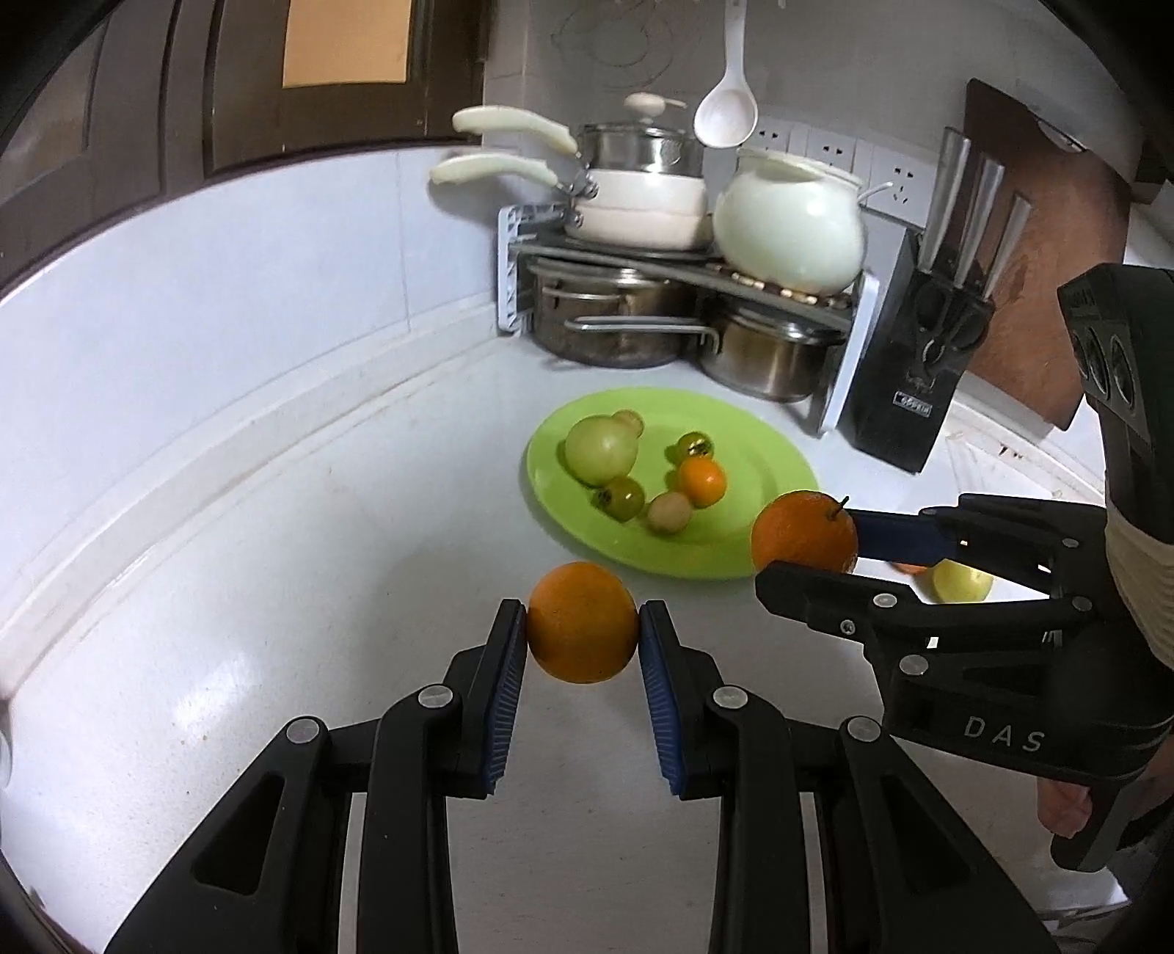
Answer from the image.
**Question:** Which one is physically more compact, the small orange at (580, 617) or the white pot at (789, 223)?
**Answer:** small orange

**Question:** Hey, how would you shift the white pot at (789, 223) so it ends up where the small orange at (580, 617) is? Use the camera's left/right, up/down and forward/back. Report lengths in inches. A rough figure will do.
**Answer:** 7 to the left, 10 down and 7 back

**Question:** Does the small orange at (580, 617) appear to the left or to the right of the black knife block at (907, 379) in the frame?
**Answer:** left

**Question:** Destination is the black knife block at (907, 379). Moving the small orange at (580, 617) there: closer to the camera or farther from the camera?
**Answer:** farther

